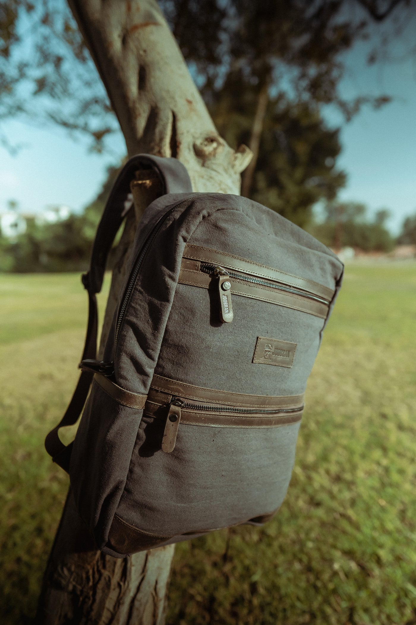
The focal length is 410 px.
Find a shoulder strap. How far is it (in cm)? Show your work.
Position in the image: (95, 277)
Edges: (52, 459), (147, 154)
Span in the image = sqrt((147 - 52)^2 + (459 - 154)^2) = 319 px
Actual span: about 46.9 cm
Distance from the camera = focal length * actual span / span in the image = 410 * 46.9 / 319 = 60.3 cm
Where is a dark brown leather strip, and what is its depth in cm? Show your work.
Position in the image: (226, 417)
Edges: (144, 412), (299, 420)
Span in the image = sqrt((299 - 144)^2 + (420 - 412)^2) = 155 px
Actual span: about 18.4 cm
Distance from the camera = focal length * actual span / span in the image = 410 * 18.4 / 155 = 48.7 cm
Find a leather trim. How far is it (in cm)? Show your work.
Position in the image: (147, 540)
Edges: (107, 541), (274, 514)
Span in the image = sqrt((274 - 107)^2 + (541 - 514)^2) = 169 px
Actual span: about 19.5 cm
Distance from the camera = focal length * actual span / span in the image = 410 * 19.5 / 169 = 47.3 cm
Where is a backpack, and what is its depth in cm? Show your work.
Position in the image: (194, 367)
Edges: (148, 548), (235, 195)
Span in the image = sqrt((235 - 148)^2 + (548 - 195)^2) = 364 px
Actual span: about 41.5 cm
Distance from the camera = focal length * actual span / span in the image = 410 * 41.5 / 364 = 46.7 cm
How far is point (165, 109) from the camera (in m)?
0.61
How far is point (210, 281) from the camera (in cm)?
45.4
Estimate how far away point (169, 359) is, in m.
0.45
